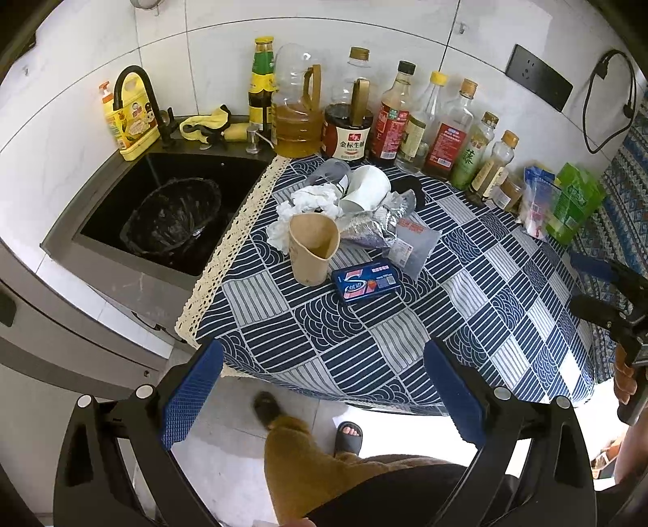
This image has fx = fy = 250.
Estimate how far the spot at (242, 138) lies from the spot at (517, 193) in the physical scene. A rough figure will do.

From the spot at (517, 193) to the spot at (242, 138) it is 681 millimetres.

Which lies at a shorter distance from the camera: the spot at (242, 138) or the spot at (270, 80)?

When the spot at (242, 138) and the spot at (270, 80) are compared by distance to the camera, the closer is the spot at (270, 80).

How distant is the spot at (177, 438) from the spot at (477, 176)? A rough figure will do.

Taking depth into account, the spot at (477, 176) and the spot at (177, 438) are 609 millimetres apart.

What distance separates the spot at (477, 176) from the camera? A rough figure will do.

The spot at (477, 176) lies at roughly 450 millimetres from the camera.

Depth of the spot at (530, 345) from the viewer? A rough figure will do.

The depth of the spot at (530, 345) is 323 millimetres.

I want to know how far the spot at (177, 438) is from the camera. A rough figure will do.

The camera's distance to the spot at (177, 438) comes out to 61 millimetres.

what is distance of the spot at (517, 193) to the camera
A rough figure will do.

The distance between the lens and the spot at (517, 193) is 449 millimetres.

